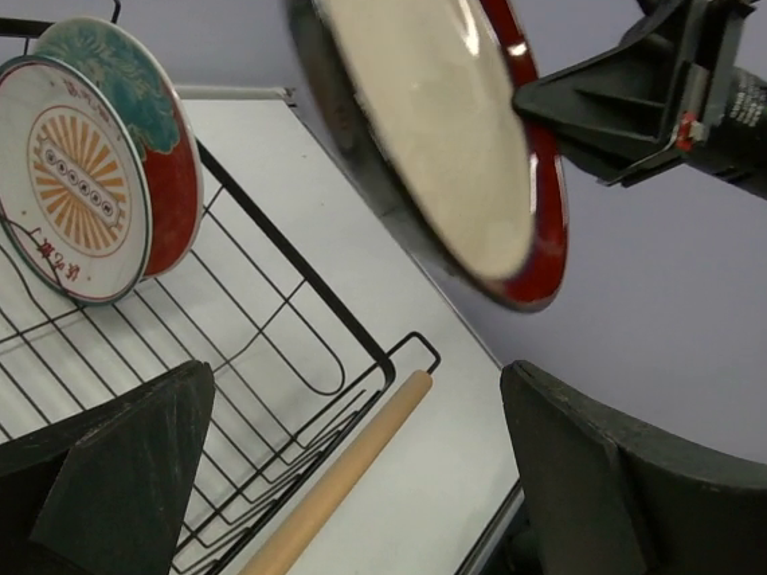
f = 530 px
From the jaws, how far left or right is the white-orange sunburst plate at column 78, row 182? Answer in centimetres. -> 23.9 cm to the left
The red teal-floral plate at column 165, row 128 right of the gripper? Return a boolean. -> false
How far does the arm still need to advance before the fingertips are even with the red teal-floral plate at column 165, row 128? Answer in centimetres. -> 28.3 cm
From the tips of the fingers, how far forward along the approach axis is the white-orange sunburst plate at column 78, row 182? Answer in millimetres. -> 271 mm
